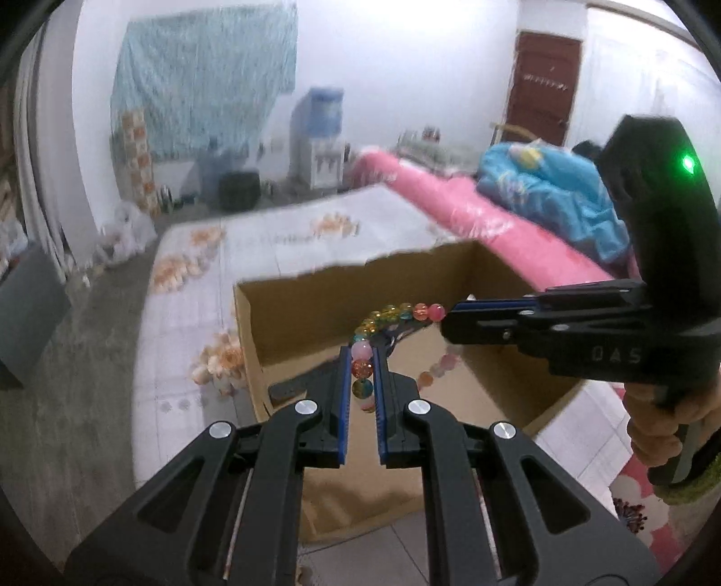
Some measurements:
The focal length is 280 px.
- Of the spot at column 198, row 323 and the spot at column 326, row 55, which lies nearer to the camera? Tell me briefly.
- The spot at column 198, row 323 is closer to the camera.
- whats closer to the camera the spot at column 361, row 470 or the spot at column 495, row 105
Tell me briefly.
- The spot at column 361, row 470 sits closer.
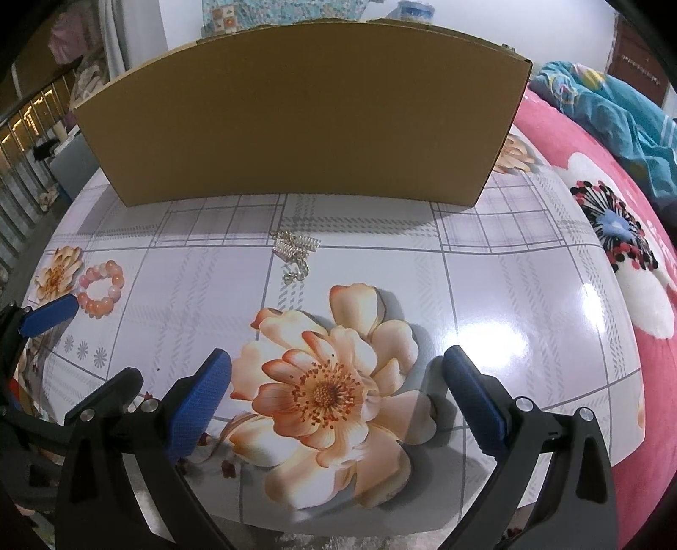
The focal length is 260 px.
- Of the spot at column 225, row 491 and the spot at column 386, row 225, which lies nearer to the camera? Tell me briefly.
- The spot at column 225, row 491 is closer to the camera.
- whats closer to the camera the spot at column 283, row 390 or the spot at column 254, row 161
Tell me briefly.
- The spot at column 283, row 390 sits closer.
